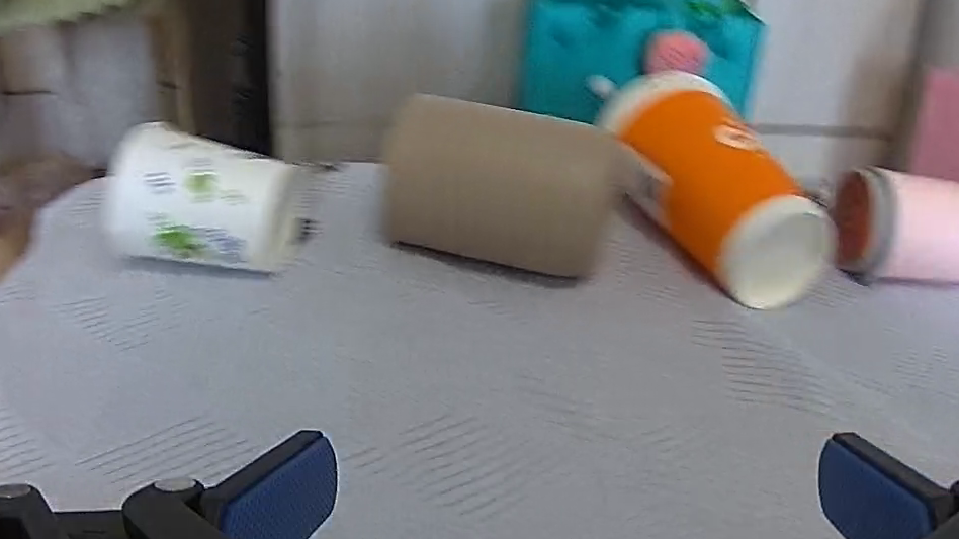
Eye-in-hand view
Query: Determine the physical width of the orange paper cup.
Result: 6.6 cm
Query: Figure out whether the teal bag or the orange paper cup is nearer the camera.
Result: the orange paper cup
